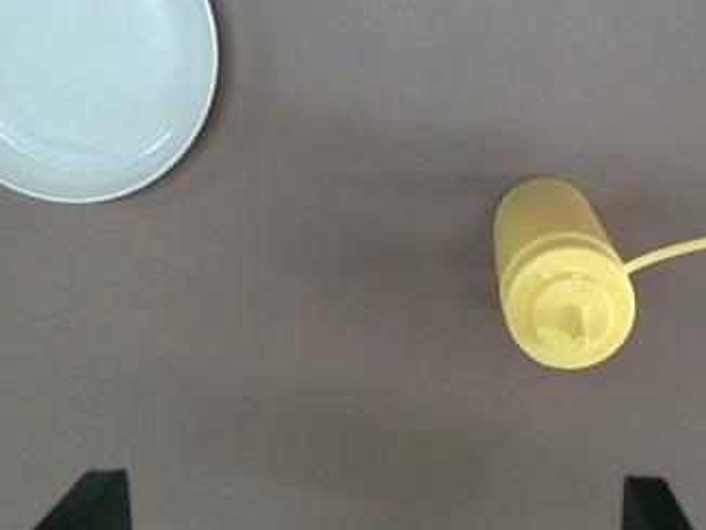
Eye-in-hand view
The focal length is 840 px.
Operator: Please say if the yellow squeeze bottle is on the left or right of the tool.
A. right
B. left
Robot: A.
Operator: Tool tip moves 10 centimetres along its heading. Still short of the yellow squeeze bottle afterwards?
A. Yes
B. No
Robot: A.
